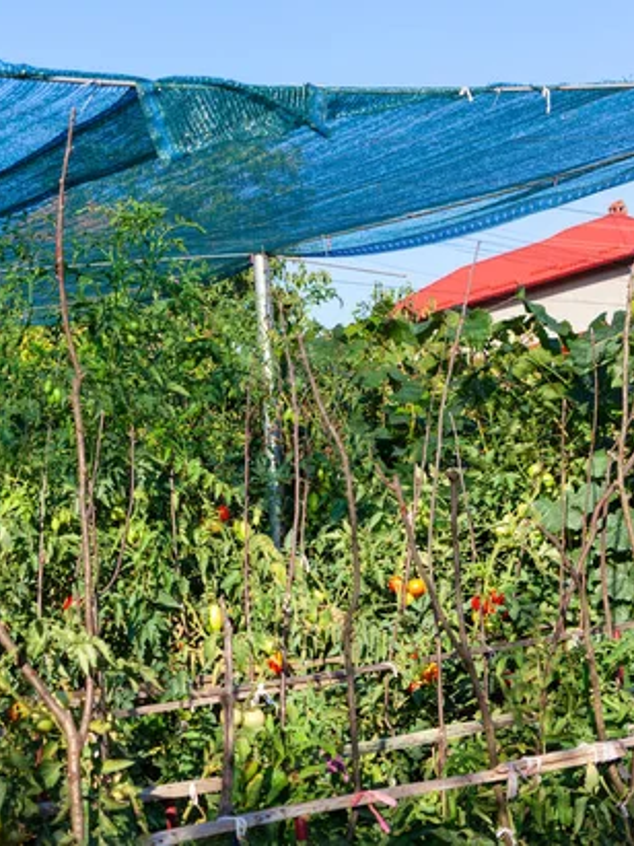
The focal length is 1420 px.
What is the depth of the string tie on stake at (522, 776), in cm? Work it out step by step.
Opposite edges: (514, 761), (514, 798)
Real size ≈ 7.2 cm
Size in the image = 798 - 761 = 37 px
Depth = focal length × real size / size in the image = 1420 × 7.2 / 37 = 276.3 cm
